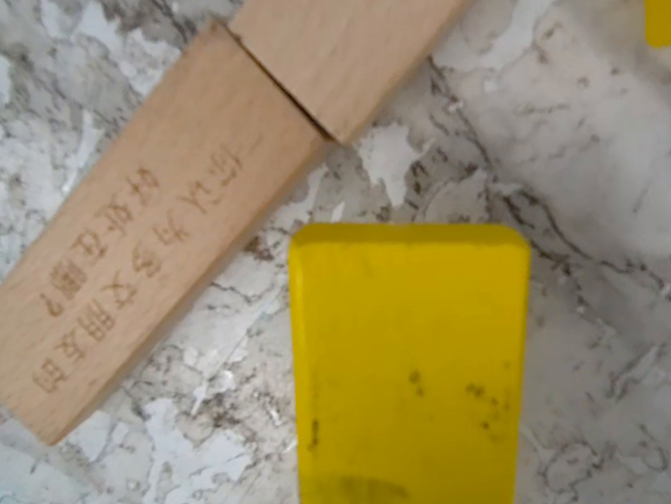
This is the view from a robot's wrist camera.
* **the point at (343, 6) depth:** 8.7 cm
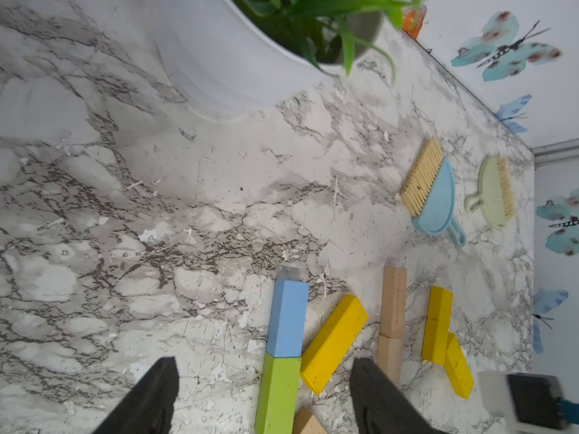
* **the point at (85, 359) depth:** 16.0 cm
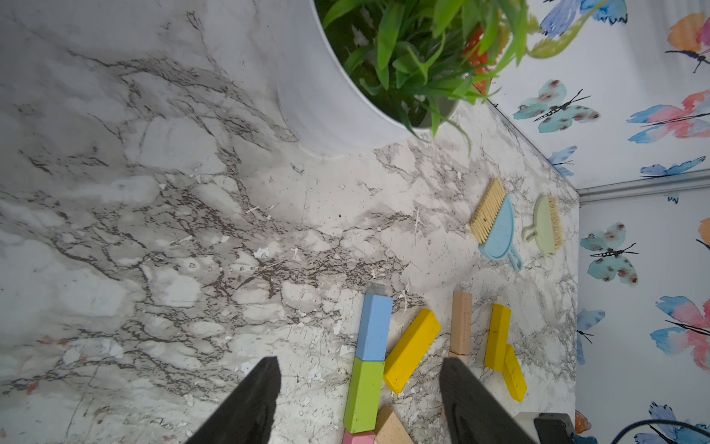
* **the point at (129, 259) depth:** 16.5 cm
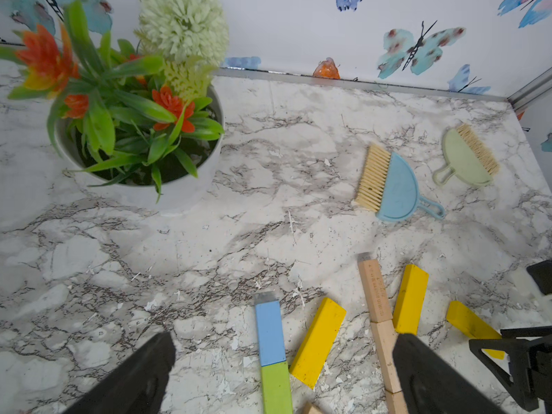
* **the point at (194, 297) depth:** 27.1 cm
